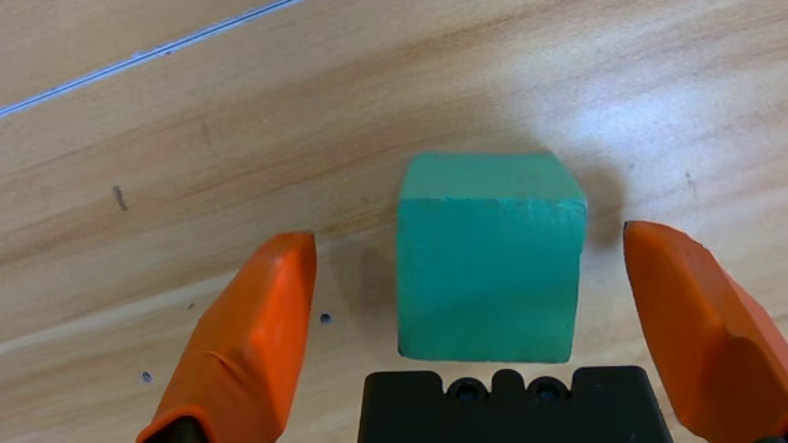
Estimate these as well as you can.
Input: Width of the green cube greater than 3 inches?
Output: no
